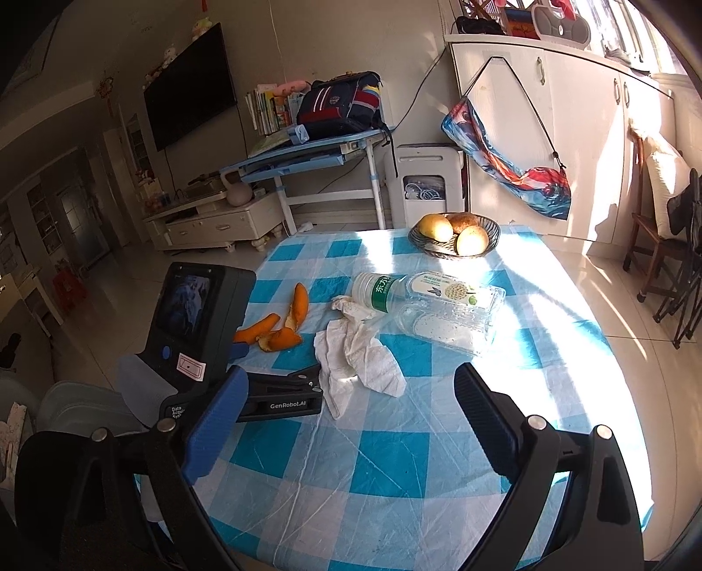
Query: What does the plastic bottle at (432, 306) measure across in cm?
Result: About 6.4 centimeters, judging by the image.
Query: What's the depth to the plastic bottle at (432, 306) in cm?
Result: About 23.1 centimeters from the camera.
